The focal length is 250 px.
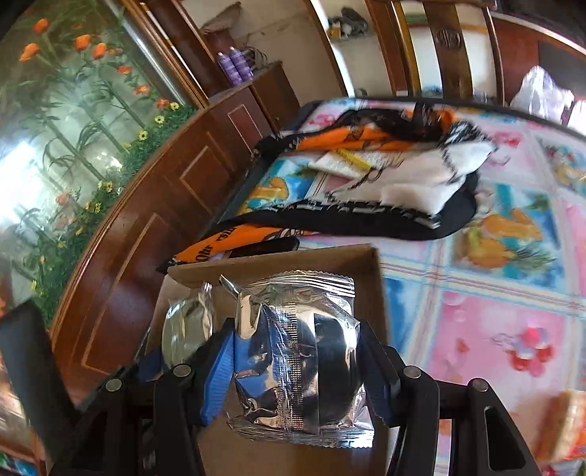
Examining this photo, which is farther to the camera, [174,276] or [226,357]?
[174,276]

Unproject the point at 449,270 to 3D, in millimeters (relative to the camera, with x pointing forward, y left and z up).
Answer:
(173, -131, -24)

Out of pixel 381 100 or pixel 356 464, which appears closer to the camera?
pixel 356 464

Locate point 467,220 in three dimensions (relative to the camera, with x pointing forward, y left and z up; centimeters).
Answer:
(18.5, -16.2, 2.0)

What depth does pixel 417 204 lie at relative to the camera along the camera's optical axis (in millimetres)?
187

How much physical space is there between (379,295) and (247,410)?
11.3cm

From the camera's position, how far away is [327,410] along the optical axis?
8.6cm

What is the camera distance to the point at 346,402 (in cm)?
8.6

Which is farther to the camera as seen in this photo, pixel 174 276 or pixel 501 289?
pixel 174 276

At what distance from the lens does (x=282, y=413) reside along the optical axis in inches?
3.40

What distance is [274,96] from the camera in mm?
1242

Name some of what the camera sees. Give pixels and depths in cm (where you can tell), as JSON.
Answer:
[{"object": "colourful cartoon cloth", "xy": [518, 264]}, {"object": "cardboard box", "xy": [275, 264], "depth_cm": 19.3}, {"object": "orange biscuit pack", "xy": [577, 423]}]

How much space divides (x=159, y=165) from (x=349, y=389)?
1027mm

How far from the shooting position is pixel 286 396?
3.46 inches

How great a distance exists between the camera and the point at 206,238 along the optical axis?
0.939 ft

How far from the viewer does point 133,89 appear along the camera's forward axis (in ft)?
2.52

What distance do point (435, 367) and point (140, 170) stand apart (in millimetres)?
1063

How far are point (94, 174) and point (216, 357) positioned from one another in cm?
99.6
